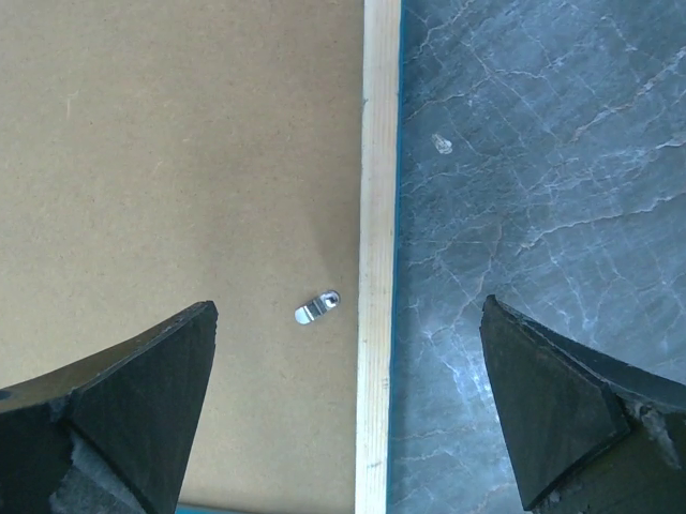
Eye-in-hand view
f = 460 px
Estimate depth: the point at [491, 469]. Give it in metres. Estimated at 0.216m.
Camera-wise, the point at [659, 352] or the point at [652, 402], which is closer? Looks like the point at [652, 402].
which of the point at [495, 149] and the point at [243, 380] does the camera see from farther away The point at [243, 380] is deeper.
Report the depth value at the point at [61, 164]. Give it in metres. That's 0.237m.
